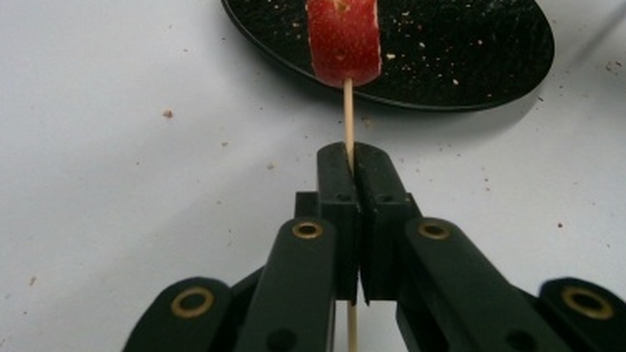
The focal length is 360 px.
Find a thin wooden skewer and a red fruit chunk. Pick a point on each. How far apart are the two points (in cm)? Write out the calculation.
Thin wooden skewer: pixel (352, 329), depth ~ 8.9 cm
Red fruit chunk: pixel (342, 17), depth ~ 9.4 cm
Difference in the image plane ~ 8.0 cm
Depth difference = 9.4 - 8.9 = 0.5 cm
Distance = sqrt(difference in the image plane**2 + depth difference**2) = sqrt(8.0**2 + 0.5**2) = 8.0 cm
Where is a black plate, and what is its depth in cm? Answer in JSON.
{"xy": [467, 40], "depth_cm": 22.4}
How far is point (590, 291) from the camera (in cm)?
5.8
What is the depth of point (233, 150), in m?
0.165
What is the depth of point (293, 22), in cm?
20.7
